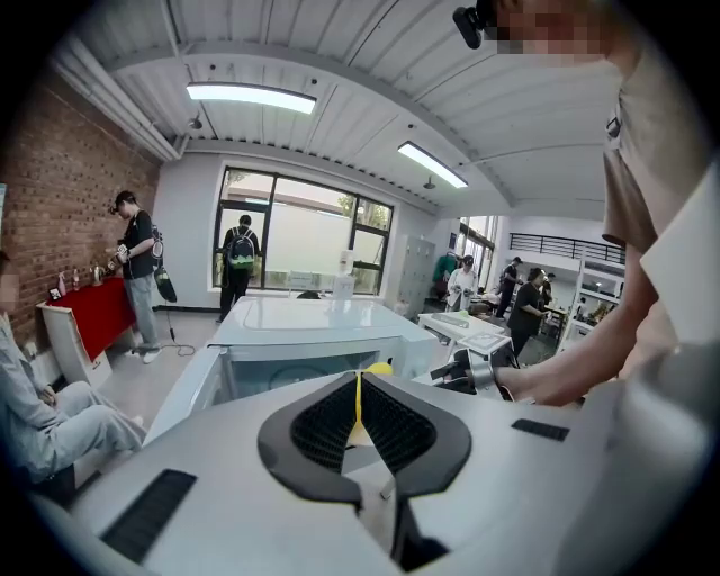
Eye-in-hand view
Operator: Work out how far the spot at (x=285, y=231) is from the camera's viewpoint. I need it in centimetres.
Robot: 296.7 cm
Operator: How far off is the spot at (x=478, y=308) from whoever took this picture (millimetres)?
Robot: 3911 mm
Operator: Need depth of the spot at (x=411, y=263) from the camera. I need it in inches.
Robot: 139.1 in
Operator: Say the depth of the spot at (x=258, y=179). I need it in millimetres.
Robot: 2532 mm
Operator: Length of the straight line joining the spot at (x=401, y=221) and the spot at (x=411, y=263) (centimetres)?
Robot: 105.4 cm
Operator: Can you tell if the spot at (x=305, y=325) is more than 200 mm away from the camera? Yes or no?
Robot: yes
